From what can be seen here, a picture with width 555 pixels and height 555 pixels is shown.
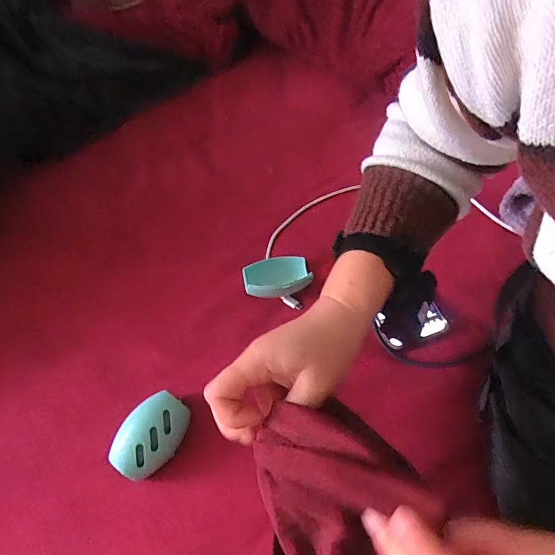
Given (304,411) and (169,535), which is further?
(169,535)

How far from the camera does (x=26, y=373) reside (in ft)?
1.630

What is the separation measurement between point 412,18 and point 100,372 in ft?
2.484

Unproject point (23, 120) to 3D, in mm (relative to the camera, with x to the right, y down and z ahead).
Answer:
(-479, -297, 747)

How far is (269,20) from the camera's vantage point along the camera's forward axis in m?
0.847

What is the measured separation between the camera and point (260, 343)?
0.958 ft

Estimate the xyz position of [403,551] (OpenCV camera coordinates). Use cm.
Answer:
(5.8, 12.5, 18.1)

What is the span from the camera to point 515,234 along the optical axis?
0.521 meters

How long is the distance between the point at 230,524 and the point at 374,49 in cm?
76.0

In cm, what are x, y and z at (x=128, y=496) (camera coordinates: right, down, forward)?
(-15.7, 23.0, 41.5)

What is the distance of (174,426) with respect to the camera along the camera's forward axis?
1.389ft

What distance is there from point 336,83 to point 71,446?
71.8 centimetres

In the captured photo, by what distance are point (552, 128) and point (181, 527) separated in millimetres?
437

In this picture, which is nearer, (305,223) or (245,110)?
(305,223)

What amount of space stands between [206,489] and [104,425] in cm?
14.9

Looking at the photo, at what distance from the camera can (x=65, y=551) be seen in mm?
394

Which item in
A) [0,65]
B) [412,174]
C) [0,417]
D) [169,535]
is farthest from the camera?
[0,65]

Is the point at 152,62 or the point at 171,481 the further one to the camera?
the point at 152,62

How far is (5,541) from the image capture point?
40.4 cm

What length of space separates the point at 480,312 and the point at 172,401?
1.325ft

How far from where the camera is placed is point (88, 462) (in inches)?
17.39

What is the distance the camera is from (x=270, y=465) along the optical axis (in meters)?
0.264

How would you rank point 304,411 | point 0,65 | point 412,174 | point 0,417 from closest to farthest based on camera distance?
point 304,411 < point 412,174 < point 0,417 < point 0,65
